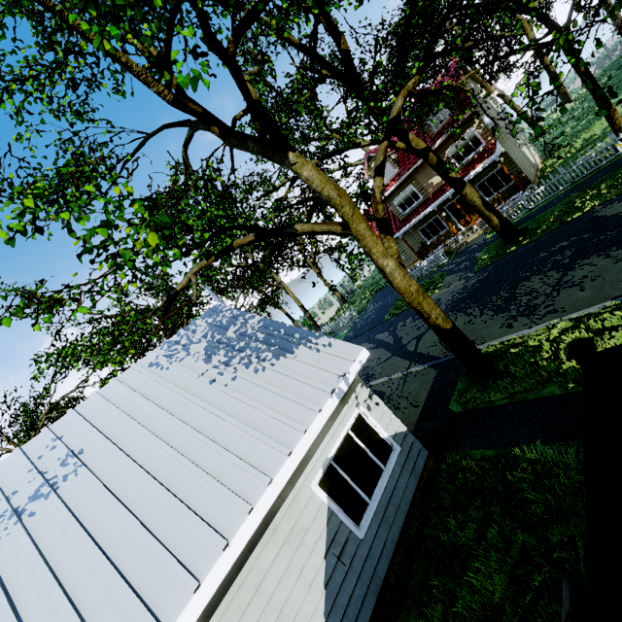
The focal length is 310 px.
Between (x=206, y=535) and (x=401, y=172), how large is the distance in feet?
78.6

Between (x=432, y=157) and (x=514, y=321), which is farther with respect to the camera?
(x=432, y=157)

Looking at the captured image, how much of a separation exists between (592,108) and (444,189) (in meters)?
17.0

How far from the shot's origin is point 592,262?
9375mm

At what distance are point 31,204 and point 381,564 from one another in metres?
7.35

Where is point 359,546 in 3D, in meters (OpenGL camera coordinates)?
(0.86, -4.22, -5.57)

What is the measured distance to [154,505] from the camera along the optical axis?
4.75 metres

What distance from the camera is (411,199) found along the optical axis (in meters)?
23.7

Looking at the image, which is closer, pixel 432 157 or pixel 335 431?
pixel 335 431

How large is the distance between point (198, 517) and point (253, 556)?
1.06 m

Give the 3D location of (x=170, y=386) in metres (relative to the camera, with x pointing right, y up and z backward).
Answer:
(-3.04, -1.63, -6.73)

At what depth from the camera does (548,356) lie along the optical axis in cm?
756

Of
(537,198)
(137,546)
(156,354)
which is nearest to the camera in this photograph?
(137,546)

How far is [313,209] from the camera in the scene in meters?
9.27

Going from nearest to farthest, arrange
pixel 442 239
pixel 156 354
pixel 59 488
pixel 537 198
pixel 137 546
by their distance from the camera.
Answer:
pixel 137 546
pixel 59 488
pixel 156 354
pixel 537 198
pixel 442 239

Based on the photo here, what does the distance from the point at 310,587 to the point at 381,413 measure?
3.35m

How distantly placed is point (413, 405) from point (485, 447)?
3.42 metres

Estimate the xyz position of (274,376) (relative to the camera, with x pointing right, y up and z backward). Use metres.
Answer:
(-0.77, -1.39, -6.59)

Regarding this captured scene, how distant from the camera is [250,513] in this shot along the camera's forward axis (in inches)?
176

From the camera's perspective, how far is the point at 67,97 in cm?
805

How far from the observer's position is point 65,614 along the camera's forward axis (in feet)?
12.4

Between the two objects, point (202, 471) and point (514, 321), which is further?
point (514, 321)

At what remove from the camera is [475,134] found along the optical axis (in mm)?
19375
